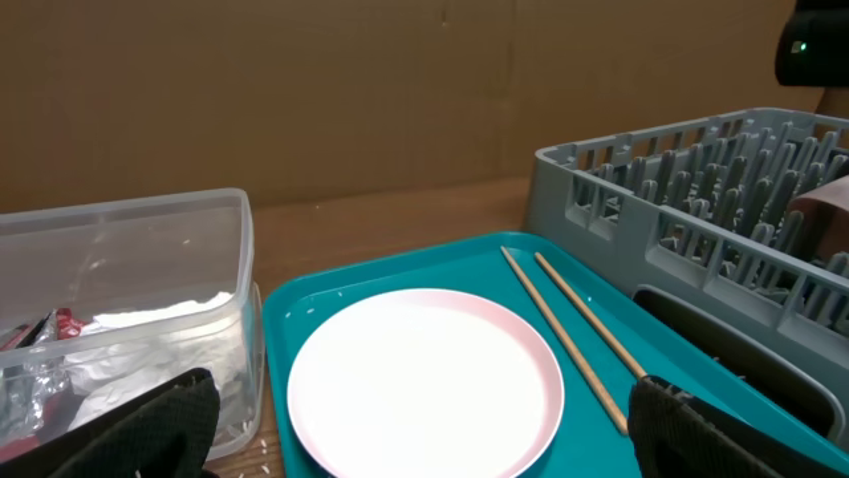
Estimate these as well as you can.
Query: How big is the gap between the gripper tips and the plate located at [426, 393]?
Result: ~219 mm
Query: Measure the sideways offset of the smooth teal plastic serving tray located at [464, 266] from the jaws.
Result: Right 40 mm
Query: Tell me how much farther the gripper must advance to line up with the smooth teal plastic serving tray located at [464, 266].
Result: ~323 mm
